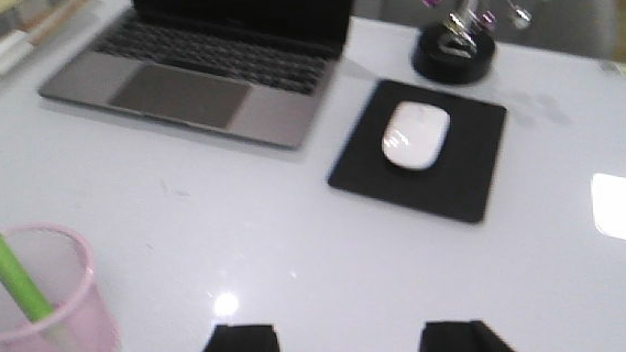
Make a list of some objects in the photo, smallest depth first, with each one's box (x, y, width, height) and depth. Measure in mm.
- black mouse pad: [328, 80, 178, 142], 562 mm
- white computer mouse: [382, 101, 68, 69], 576 mm
- black round base ornament: [411, 23, 85, 61], 672 mm

